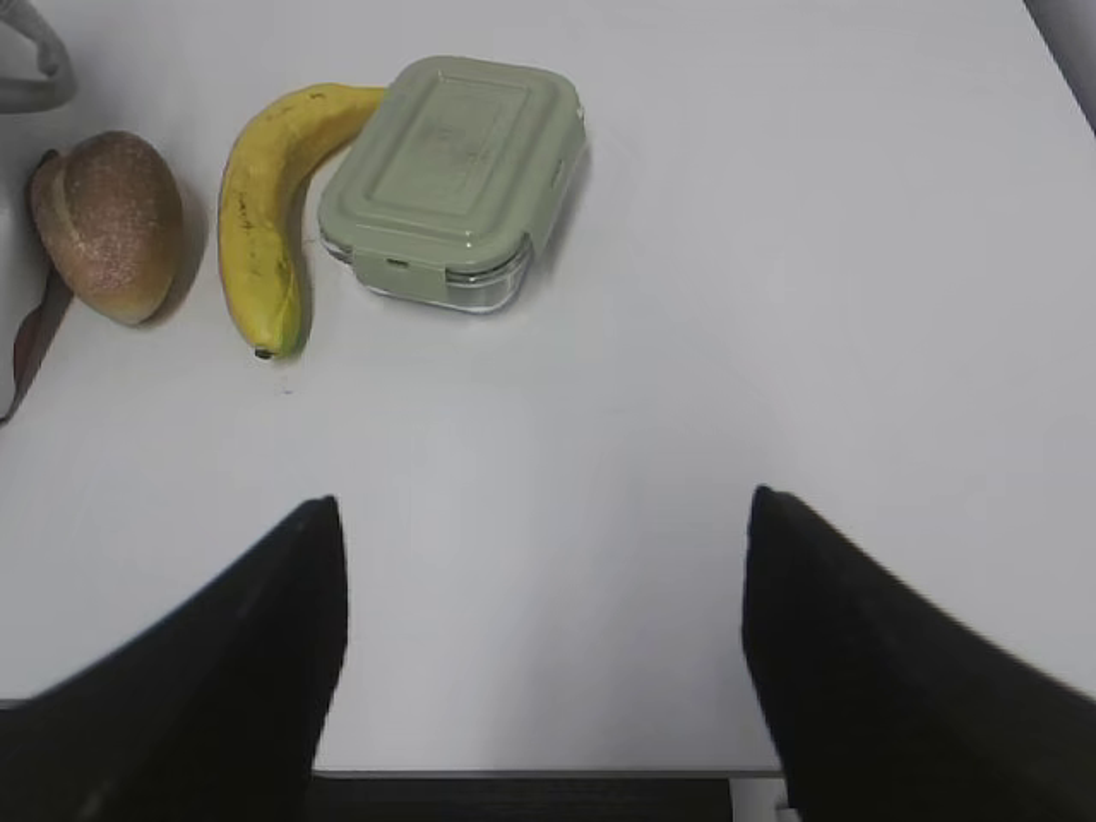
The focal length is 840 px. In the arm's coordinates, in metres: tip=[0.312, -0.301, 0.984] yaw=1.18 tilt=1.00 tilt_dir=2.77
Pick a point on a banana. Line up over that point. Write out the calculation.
Banana: pixel (266, 206)
Spot straight below the gripper: (552, 776)
Gap right in the picture ≈ -0.139 m
Gap up in the picture ≈ 0.265 m
Picture right, in the arm's axes = (cos(yaw), sin(yaw)) = (cos(1.18), sin(1.18)) = (0.381, 0.925)
Picture up, in the arm's axes = (-sin(yaw), cos(yaw)) = (-0.925, 0.381)
Move = gap right · picture right + gap up · picture up = -0.139 · (0.381, 0.925) + 0.265 · (-0.925, 0.381) = (-0.298, -0.028) m
Goal = tip + move = (0.312, -0.301) + (-0.298, -0.028) = (0.014, -0.329) m
Distance to move = √((-0.298)² + (-0.028)²) = 0.299 m
Lined up to begin with (within 0.02 m)? 0.299 ≥ 0.02, so no
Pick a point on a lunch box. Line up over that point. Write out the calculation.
Lunch box: pixel (454, 180)
Spot straight below the gripper: (552, 776)
Gap right in the picture ≈ -0.040 m
Gap up in the picture ≈ 0.249 m
Picture right, in the arm's axes = (cos(yaw), sin(yaw)) = (cos(1.18), sin(1.18)) = (0.381, 0.925)
Picture up, in the arm's axes = (-sin(yaw), cos(yaw)) = (-0.925, 0.381)
Move = gap right · picture right + gap up · picture up = -0.040 · (0.381, 0.925) + 0.249 · (-0.925, 0.381) = (-0.246, 0.058) m
Goal = tip + move = (0.312, -0.301) + (-0.246, 0.058) = (0.066, -0.243) m
Distance to move = √((-0.246)² + 0.058²) = 0.253 m
Lined up to begin with (within 0.02 m)? 0.253 ≥ 0.02, so no
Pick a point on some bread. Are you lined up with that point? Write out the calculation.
Bread: pixel (112, 225)
Spot straight below the gripper: (552, 776)
Gap right in the picture ≈ -0.202 m
Gap up in the picture ≈ 0.237 m
Picture right, in the arm's axes = (cos(yaw), sin(yaw)) = (cos(1.18), sin(1.18)) = (0.381, 0.925)
Picture up, in the arm's axes = (-sin(yaw), cos(yaw)) = (-0.925, 0.381)
Move = gap right · picture right + gap up · picture up = -0.202 · (0.381, 0.925) + 0.237 · (-0.925, 0.381) = (-0.296, -0.097) m
Goal = tip + move = (0.312, -0.301) + (-0.296, -0.097) = (0.016, -0.398) m
Distance to move = √((-0.296)² + (-0.097)²) = 0.311 m
Lined up (within 0.02 m)? 0.311 ≥ 0.02, so no
